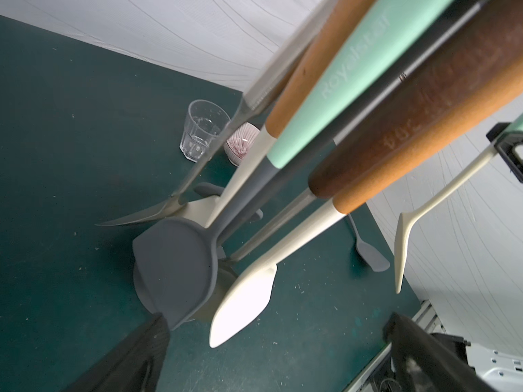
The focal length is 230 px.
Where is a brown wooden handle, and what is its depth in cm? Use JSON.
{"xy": [499, 53], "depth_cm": 6.9}
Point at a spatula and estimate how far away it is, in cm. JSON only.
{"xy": [265, 88], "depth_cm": 15.1}
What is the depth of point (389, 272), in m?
0.672
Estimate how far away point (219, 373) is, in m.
0.315
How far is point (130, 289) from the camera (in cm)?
30.2
